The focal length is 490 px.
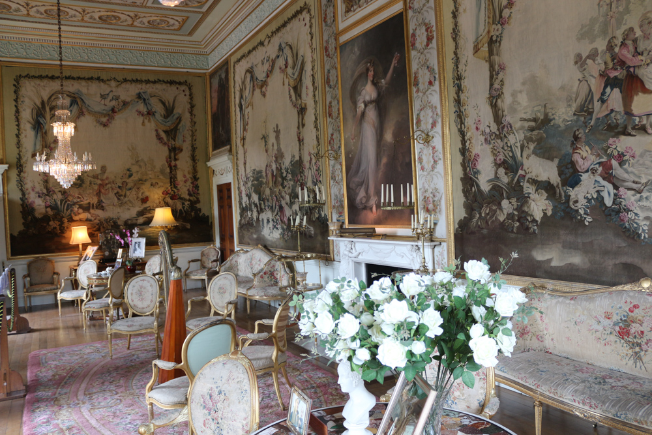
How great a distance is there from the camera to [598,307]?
3443 mm

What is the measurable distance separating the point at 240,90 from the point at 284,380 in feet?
23.2

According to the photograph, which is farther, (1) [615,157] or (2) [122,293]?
(2) [122,293]

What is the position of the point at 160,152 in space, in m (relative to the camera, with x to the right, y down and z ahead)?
(-3.95, -1.55, 11.57)

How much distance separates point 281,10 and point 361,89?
3.04 m

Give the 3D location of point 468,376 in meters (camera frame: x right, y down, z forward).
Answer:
(0.43, 0.48, 1.46)

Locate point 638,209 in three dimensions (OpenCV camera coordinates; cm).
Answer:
(210, -5, 326)

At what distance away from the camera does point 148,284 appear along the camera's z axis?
6234mm

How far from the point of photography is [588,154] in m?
3.55

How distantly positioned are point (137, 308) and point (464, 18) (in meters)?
5.01

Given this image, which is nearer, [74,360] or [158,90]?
[74,360]

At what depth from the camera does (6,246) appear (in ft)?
33.0

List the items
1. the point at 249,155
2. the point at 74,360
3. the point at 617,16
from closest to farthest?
the point at 617,16 → the point at 74,360 → the point at 249,155

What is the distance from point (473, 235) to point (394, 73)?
2182mm

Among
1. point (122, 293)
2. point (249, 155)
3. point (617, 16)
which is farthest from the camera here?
point (249, 155)

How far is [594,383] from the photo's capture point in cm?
310

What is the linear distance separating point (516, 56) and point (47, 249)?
33.0 feet

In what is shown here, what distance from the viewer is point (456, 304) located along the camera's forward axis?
149 centimetres

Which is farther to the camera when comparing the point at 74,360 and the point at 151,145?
the point at 151,145

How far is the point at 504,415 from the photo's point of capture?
389cm

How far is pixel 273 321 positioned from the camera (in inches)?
171

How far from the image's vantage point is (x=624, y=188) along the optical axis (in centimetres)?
334

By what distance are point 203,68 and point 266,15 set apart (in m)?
3.66
